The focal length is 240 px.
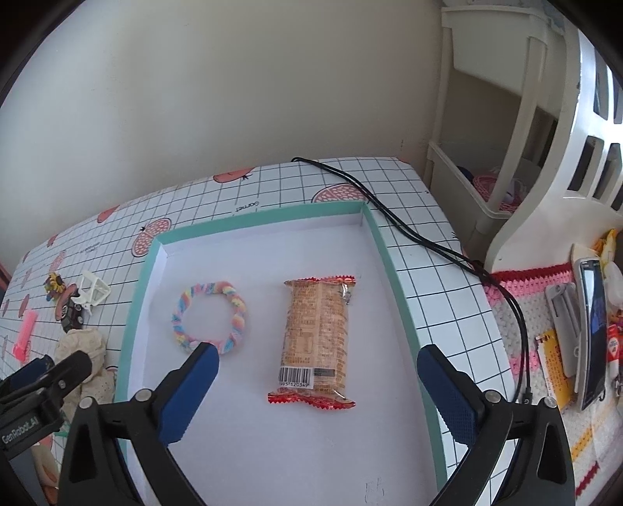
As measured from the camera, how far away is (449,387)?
7.0cm

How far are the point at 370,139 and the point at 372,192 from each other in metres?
0.17

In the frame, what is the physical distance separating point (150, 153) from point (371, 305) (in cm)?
46.2

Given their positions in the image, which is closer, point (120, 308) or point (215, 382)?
point (215, 382)

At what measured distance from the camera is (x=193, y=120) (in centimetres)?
30.4

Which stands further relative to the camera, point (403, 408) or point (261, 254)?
point (261, 254)

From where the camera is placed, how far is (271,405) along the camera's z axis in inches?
5.71

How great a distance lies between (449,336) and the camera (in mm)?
166

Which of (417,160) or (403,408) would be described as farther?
(417,160)

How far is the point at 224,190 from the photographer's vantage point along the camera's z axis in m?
0.30

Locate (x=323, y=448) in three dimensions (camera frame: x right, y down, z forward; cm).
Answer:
(0.5, 11.2, 12.7)

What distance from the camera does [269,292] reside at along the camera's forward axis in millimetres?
197

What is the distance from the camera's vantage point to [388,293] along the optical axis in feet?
0.60

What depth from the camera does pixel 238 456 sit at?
0.12 metres

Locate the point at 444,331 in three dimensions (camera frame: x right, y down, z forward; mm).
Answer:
(102, 44, 169)

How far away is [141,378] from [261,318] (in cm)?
12.5

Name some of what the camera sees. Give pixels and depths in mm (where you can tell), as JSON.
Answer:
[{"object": "black cable", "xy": [428, 241]}, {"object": "white shelf", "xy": [533, 84]}, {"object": "teal-rimmed white tray", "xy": [384, 249], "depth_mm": 185}, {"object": "orange snack packet", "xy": [315, 335], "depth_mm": 149}, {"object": "pastel braided ring", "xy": [210, 317]}]

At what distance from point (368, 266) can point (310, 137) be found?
0.914ft
